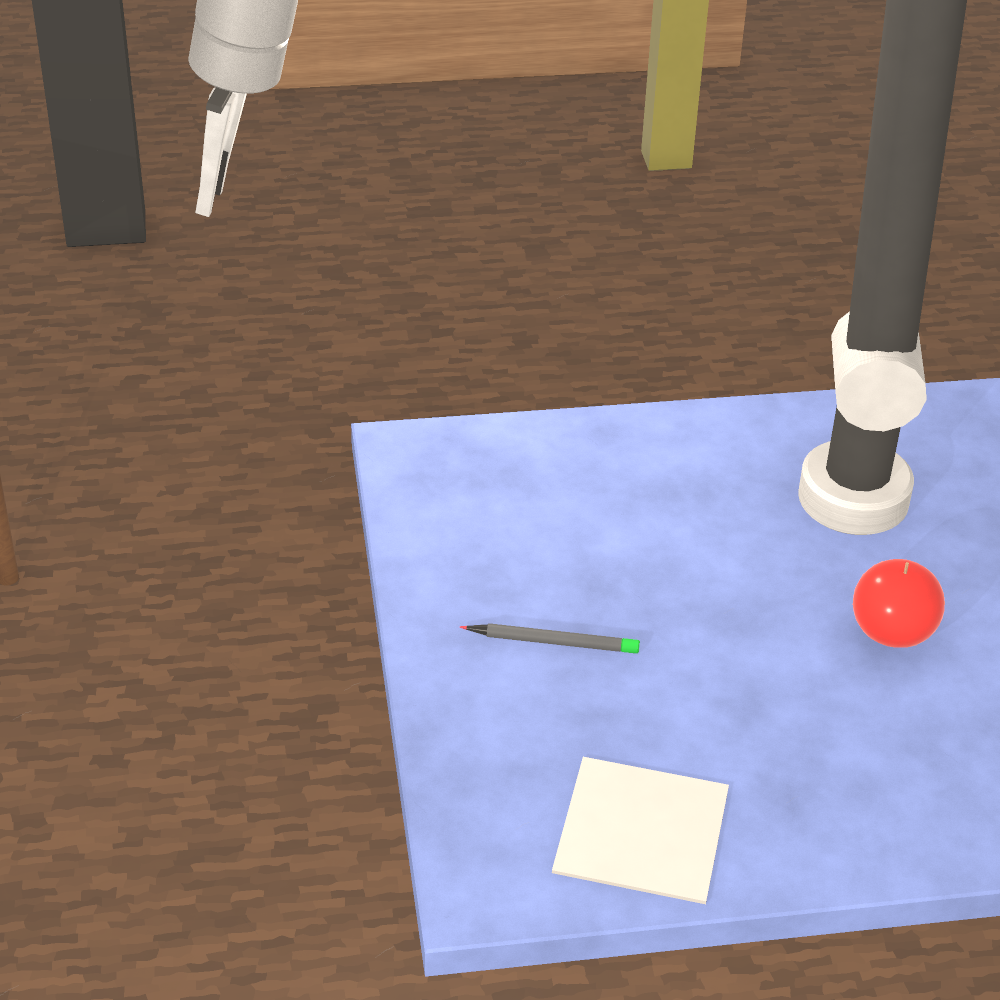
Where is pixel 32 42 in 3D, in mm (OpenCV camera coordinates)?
(-850, -832, 3584)

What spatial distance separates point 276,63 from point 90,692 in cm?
111.9

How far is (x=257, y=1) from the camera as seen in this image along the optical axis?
139.9 centimetres

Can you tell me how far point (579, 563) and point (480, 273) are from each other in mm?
1490

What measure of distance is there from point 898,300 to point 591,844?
0.48 m

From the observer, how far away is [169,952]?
2.08 metres

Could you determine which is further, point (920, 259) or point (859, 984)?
point (859, 984)

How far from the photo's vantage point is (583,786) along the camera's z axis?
56.70 inches

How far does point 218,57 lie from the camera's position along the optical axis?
4.696 ft

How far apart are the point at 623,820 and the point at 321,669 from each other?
1.03 m

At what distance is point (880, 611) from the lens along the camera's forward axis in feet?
5.00

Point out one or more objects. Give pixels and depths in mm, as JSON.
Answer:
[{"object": "tile", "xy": [642, 830], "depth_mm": 1410}]

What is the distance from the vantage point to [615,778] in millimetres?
1447

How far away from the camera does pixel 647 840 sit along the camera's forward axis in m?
1.40

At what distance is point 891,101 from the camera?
142.2 centimetres

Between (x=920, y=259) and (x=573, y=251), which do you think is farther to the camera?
(x=573, y=251)

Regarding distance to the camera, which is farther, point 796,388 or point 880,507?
point 796,388

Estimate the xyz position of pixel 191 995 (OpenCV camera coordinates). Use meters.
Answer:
(-0.320, 0.514, 2.045)
